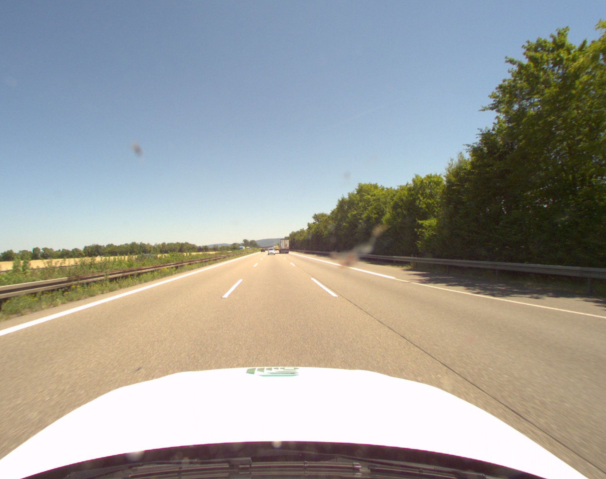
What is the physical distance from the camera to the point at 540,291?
440 inches

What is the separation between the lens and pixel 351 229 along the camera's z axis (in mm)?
45166

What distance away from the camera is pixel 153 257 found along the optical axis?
68.9 ft

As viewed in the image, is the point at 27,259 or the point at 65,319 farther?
the point at 27,259

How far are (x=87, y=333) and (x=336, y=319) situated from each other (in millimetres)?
4852

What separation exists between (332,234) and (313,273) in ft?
140

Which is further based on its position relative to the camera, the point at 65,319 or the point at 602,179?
the point at 602,179

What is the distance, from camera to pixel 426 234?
981 inches

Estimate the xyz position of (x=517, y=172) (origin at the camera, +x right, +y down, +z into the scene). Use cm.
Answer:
(859, -265, 1426)

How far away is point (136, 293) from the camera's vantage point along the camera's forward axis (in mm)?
10833

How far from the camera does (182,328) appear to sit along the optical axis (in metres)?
5.93

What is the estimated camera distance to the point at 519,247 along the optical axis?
15.3m

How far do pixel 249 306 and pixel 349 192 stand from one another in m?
44.0

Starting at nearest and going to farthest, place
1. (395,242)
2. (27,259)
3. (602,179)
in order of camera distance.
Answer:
(27,259) → (602,179) → (395,242)

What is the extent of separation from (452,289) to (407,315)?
5067mm

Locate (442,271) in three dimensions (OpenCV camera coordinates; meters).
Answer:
(8.01, 1.85, 19.98)

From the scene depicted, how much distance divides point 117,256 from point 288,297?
459 inches

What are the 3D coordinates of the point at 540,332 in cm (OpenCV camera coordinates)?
(401, 157, 602)

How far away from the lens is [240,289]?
1199cm

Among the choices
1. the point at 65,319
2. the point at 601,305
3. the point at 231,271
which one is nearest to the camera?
the point at 65,319

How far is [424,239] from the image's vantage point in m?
23.9

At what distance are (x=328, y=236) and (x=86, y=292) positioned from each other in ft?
183
